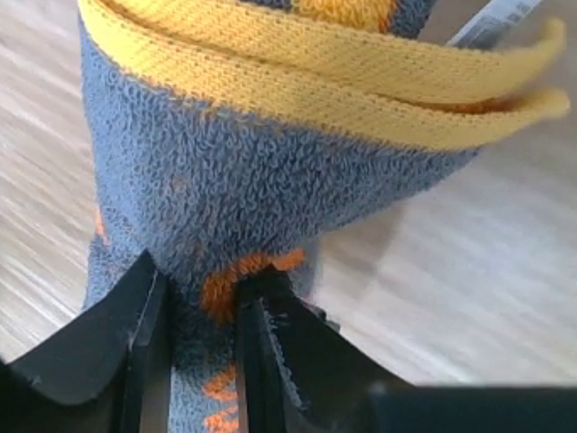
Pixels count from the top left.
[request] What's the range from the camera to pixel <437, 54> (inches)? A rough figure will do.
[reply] 4 in
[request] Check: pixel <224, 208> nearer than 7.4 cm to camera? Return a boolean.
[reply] false
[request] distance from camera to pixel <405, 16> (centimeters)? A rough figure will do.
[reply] 10 cm
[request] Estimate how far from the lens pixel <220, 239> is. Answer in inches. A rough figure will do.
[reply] 4 in
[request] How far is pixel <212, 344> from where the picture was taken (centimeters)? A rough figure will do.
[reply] 13 cm
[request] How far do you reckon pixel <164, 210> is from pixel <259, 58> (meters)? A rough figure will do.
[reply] 0.03 m
